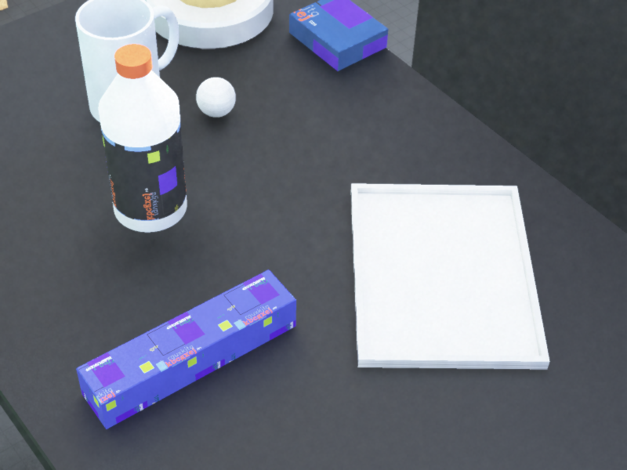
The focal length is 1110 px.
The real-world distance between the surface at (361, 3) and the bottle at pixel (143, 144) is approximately 1987 millimetres.
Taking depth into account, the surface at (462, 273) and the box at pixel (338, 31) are 340 millimetres apart.
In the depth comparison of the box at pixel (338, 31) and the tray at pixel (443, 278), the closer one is the tray.
